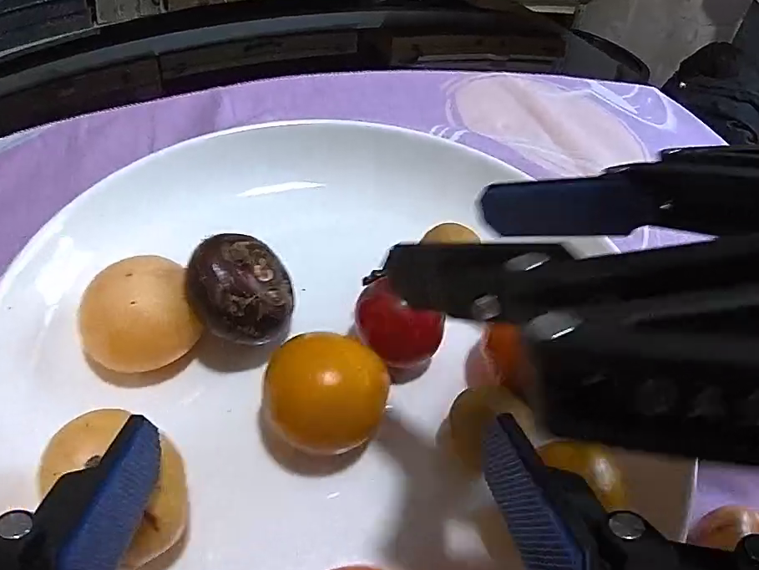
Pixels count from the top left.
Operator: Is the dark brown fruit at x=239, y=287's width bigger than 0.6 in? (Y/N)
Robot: Y
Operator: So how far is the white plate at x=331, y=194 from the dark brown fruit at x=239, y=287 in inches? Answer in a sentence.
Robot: Going straight from the white plate at x=331, y=194 to the dark brown fruit at x=239, y=287 covers 3.6 in.
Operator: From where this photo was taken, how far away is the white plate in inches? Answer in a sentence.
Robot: From the look of it, the white plate is 9.4 in from the camera.
